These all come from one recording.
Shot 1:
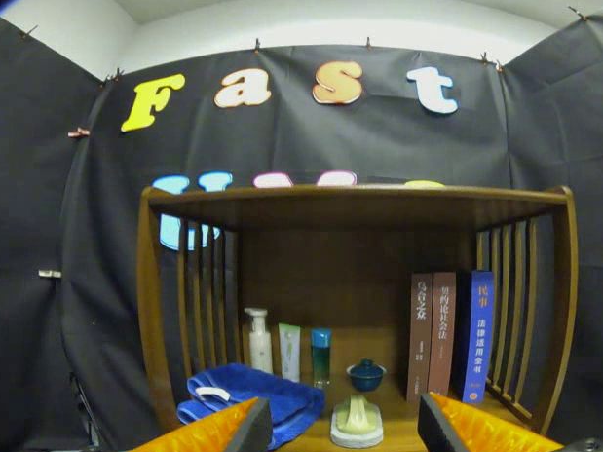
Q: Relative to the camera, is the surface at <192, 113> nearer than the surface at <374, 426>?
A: no
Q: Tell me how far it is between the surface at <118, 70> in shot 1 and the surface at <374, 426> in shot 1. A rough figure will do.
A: Straight line: 2118 millimeters.
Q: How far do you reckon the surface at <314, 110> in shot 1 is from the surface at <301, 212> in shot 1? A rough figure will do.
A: approx 925 millimeters
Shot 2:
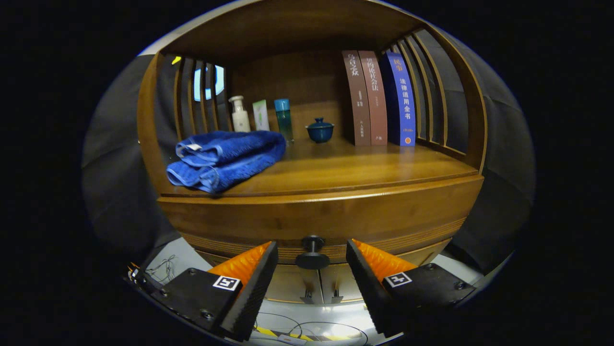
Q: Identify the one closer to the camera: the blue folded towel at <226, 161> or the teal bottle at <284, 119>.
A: The blue folded towel is closer to the camera.
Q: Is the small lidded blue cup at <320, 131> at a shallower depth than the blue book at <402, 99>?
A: no
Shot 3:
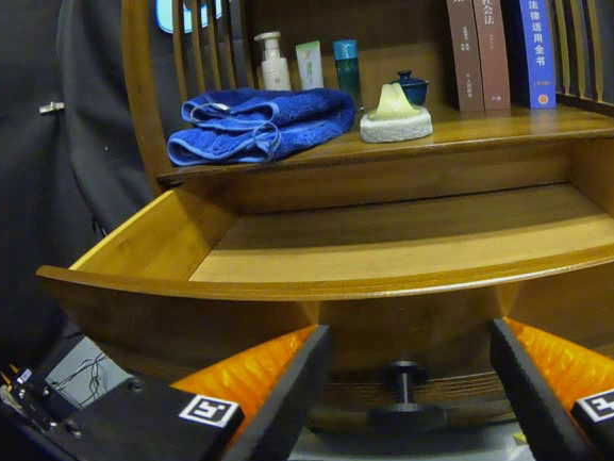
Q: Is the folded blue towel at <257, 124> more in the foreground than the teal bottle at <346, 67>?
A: yes
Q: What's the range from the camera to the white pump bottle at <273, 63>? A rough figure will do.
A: It's roughly 510 millimeters from the lens.
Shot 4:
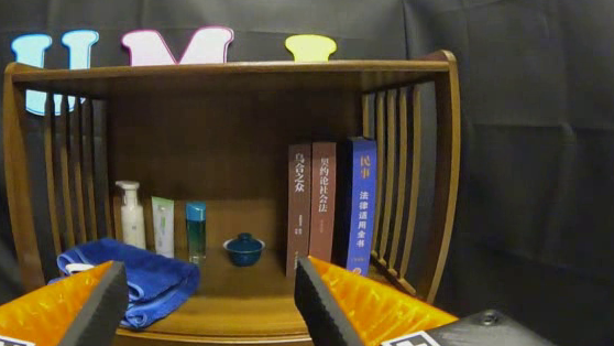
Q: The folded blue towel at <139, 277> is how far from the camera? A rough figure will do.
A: About 451 millimeters from the camera.
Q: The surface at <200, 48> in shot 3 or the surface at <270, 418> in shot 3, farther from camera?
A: The surface at <200, 48> in shot 3 is further away.
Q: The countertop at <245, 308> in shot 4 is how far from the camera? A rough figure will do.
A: That's 502 millimeters.
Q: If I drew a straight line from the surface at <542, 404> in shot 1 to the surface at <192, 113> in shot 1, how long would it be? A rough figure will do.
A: Close to 1559 millimeters.
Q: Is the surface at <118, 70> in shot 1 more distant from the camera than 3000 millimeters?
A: no
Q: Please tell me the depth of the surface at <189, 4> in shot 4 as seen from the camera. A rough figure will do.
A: That's 1027 millimeters.
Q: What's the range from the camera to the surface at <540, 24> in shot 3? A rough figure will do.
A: About 296 millimeters.
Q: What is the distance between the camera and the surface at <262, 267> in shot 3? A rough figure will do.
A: 371 millimeters from the camera.
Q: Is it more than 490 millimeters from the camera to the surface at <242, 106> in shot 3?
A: no
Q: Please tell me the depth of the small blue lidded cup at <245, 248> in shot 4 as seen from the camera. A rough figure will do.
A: 635 millimeters.
